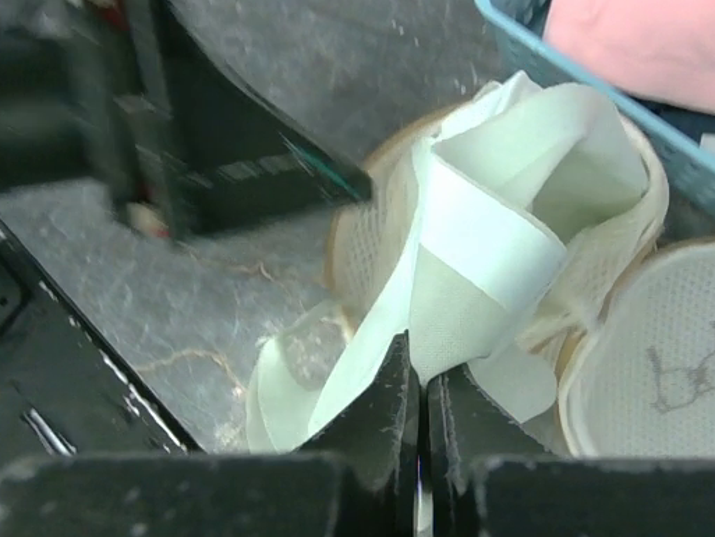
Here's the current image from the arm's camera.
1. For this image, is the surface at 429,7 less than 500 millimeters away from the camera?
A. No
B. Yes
B
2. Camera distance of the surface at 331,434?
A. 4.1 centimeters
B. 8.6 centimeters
B
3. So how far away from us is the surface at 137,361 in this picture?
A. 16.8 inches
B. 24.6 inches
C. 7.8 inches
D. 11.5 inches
A
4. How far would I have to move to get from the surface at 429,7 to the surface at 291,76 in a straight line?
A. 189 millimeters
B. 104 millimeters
B
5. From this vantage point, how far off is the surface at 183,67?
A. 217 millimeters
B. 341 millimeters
A
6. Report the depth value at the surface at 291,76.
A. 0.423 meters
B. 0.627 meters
A
